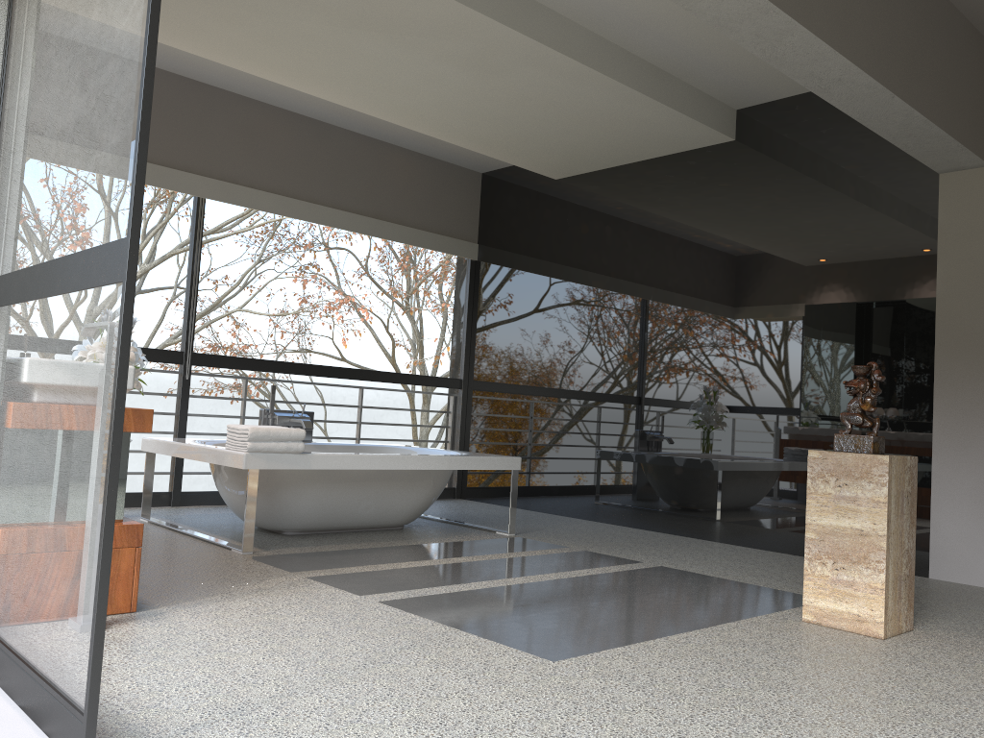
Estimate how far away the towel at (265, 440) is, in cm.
445.0
